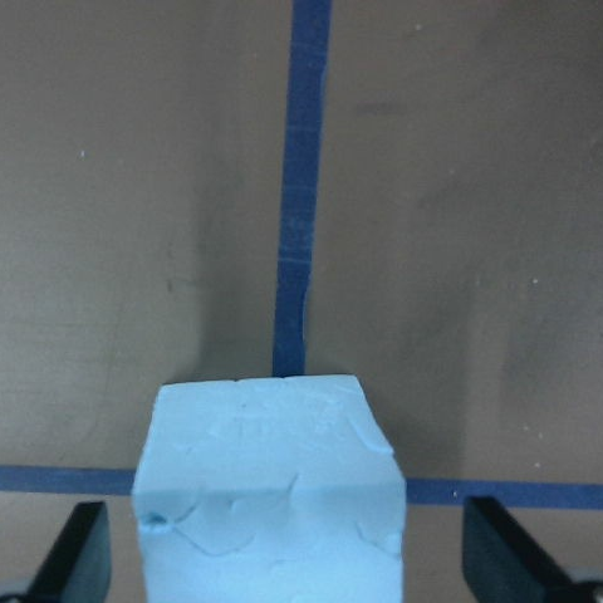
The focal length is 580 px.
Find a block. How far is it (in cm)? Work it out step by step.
Position in the image: (270, 490)
Opposite edges: (133, 489), (405, 489)
Span in the image = 405 − 133 = 272 px
Actual span ≈ 5.9 cm
Depth = focal length × actual span ÷ span in the image = 580 × 5.9 ÷ 272 = 12.6 cm
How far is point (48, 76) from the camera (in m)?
0.16
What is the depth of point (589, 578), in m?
0.20
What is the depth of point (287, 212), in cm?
16.6
